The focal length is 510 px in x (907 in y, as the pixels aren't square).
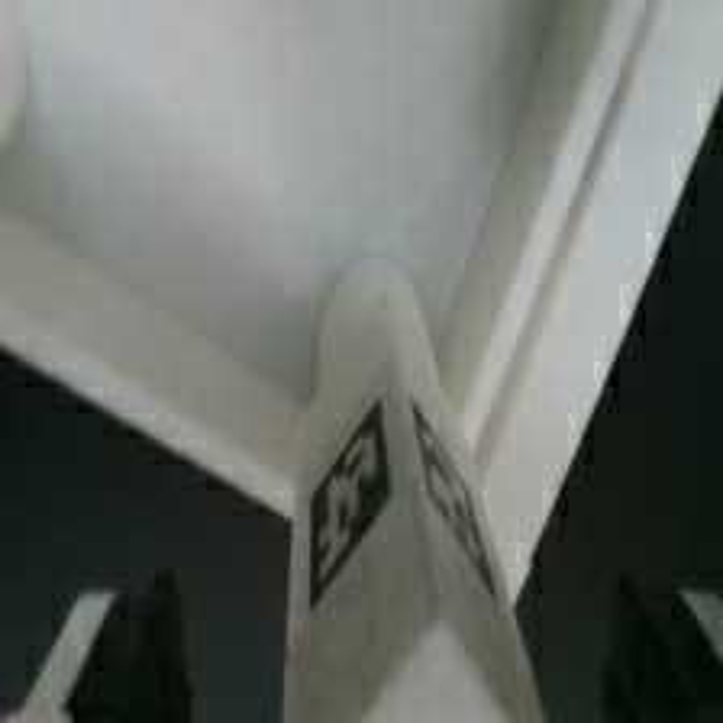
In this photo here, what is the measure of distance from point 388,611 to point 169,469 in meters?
0.11

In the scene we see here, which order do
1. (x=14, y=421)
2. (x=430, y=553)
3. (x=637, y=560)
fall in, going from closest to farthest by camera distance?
(x=430, y=553), (x=14, y=421), (x=637, y=560)

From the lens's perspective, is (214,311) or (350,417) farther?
(214,311)

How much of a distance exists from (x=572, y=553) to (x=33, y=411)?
178 mm

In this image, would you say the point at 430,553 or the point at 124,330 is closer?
the point at 430,553

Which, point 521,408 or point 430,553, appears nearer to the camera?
point 430,553

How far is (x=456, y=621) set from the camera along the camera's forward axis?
2.73 inches

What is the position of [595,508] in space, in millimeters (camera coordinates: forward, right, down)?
(177, 79, 30)

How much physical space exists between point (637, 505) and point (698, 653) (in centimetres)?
11.7

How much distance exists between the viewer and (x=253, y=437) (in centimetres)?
13.5

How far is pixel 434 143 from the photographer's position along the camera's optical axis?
139mm

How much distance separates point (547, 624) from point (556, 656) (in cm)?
1.1

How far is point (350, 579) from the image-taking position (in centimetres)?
8.5

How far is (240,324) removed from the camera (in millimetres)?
148

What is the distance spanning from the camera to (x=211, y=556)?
0.565 ft

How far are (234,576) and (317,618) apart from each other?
9.6cm

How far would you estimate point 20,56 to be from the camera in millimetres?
124

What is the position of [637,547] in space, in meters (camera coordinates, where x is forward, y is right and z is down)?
(0.183, 0.097, 0.038)

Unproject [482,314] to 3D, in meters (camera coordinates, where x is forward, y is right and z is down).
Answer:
(0.132, 0.030, -0.006)

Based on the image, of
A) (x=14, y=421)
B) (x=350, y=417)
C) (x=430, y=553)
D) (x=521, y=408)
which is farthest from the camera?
(x=14, y=421)

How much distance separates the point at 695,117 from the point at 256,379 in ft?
0.38

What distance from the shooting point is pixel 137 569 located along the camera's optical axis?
0.562 feet

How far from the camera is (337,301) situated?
14.1 centimetres
